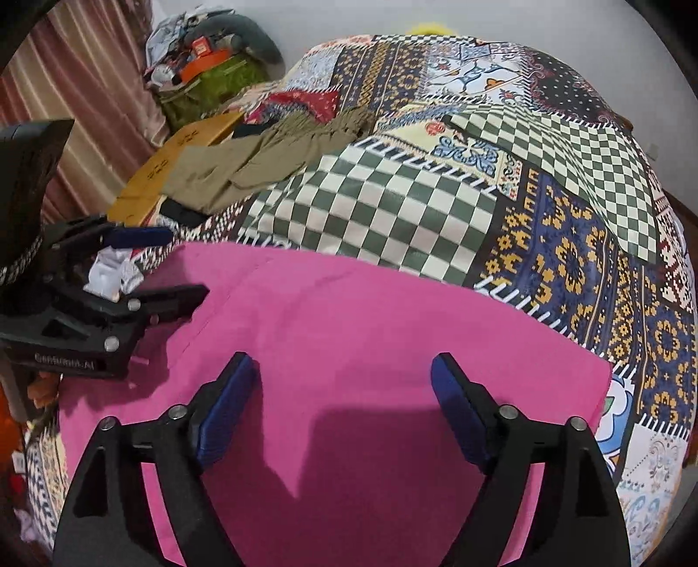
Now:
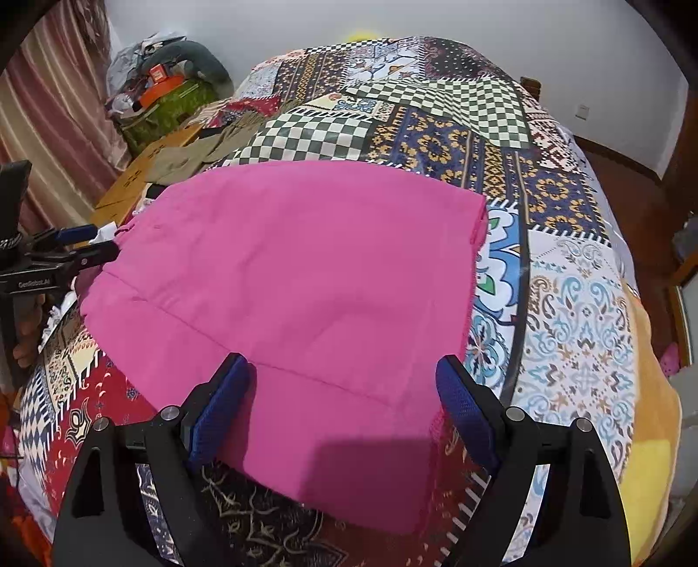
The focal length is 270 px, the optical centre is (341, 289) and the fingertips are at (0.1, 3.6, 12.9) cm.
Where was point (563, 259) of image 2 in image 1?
[646, 475]
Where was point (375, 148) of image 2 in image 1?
[499, 257]
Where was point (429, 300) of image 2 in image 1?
out of view
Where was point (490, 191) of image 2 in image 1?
[616, 349]
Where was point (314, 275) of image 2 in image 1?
out of view
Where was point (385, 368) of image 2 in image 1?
out of view
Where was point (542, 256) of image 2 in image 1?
[632, 472]
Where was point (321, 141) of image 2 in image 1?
[415, 223]
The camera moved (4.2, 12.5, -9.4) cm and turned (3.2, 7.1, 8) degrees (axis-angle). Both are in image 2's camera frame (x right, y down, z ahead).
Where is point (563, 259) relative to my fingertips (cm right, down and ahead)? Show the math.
Same point in image 1: (646, 475)
Lens distortion: too large to triangulate
Depth by eye ≈ 16.3 cm
Right of the camera ≈ 18.1 cm
Down from the camera ≈ -2.4 cm
Offset = (right, down, depth) - fingertips = (18.1, -2.4, 16.3) - (0.1, 3.6, 12.9) = (18.0, -6.0, 3.4) cm
Is that point where the fingertips would close? no
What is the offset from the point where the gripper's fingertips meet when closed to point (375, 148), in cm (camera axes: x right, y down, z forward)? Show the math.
Same point in image 1: (499, 257)
Lens distortion: too large to triangulate
Depth by eye ≈ 25.8 cm
Right of the camera ≈ 3.7 cm
Down from the camera ≈ -15.0 cm
Offset = (right, down, depth) - fingertips = (3.7, -15.0, 25.8) - (0.1, 3.6, 12.9) = (3.6, -18.6, 12.9) cm
Is that point where the fingertips would close? no
